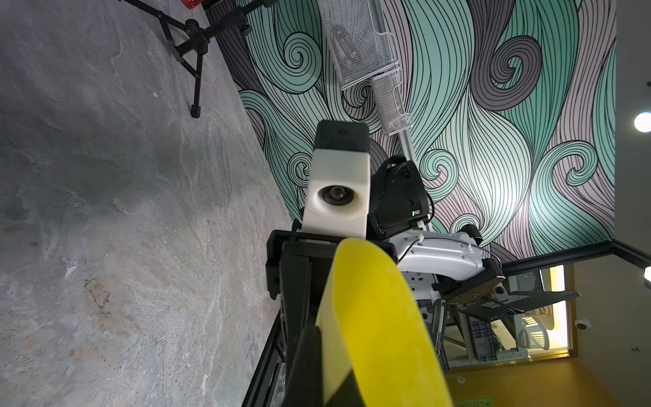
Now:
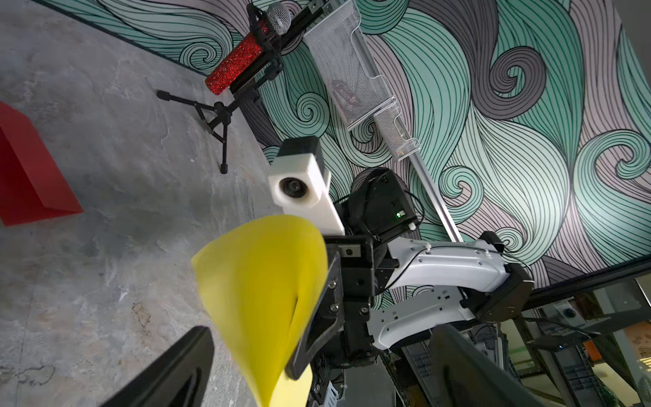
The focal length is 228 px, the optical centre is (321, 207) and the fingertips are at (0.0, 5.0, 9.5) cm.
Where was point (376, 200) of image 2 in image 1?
[394, 194]
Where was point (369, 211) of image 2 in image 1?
[384, 204]
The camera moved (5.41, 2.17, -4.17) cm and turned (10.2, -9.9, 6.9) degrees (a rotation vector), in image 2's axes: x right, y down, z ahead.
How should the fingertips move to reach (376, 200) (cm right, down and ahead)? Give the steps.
Same point in image 1: (394, 194)
Lens distortion: small
Corrected for the turn = (394, 194) rotated by (-10.2, 9.9, -6.9) degrees = (441, 223)
Parallax in x = 441 - 376 = 65 px
Pixels from centre = 441 - 321 = 120 px
Depth = (focal length · move right - pixels from centre · move ahead) / parallax = (228 · 5.41 - 120 · (-4.17)) / 65 = (1233.48 - (-500.4)) / 65 = 1733.88 / 65 = 26.7 cm
Right of the camera = (x - centre x) · depth / focal length = (376 - 321) · 26.7 / 228 = 6.4 cm
Down from the camera = (y - centre y) · depth / focal length = (200 - 207) · 26.7 / 228 = -0.8 cm
From the fingertips = (right, down, depth) - fingertips = (6.4, -0.8, 26.7) - (0.0, 5.0, 9.5) = (6.4, -5.8, 17.2) cm
Between the fingers? no
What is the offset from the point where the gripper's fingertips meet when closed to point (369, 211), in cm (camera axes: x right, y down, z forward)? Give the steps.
Same point in image 1: (384, 204)
Lens distortion: small
Corrected for the turn = (384, 204) rotated by (-10.2, 9.9, -6.9) degrees = (432, 235)
Parallax in x = 432 - 369 = 63 px
Pixels from centre = 432 - 321 = 111 px
Depth = (focal length · move right - pixels from centre · move ahead) / parallax = (228 · 5.41 - 111 · (-4.17)) / 63 = (1233.48 - (-462.87)) / 63 = 1696.35 / 63 = 26.9 cm
Right of the camera = (x - centre x) · depth / focal length = (369 - 321) · 26.9 / 228 = 5.7 cm
Down from the camera = (y - centre y) · depth / focal length = (211 - 207) · 26.9 / 228 = 0.5 cm
From the fingertips = (right, down, depth) - fingertips = (5.7, 0.5, 26.9) - (0.0, 5.0, 9.5) = (5.7, -4.5, 17.4) cm
Between the fingers? no
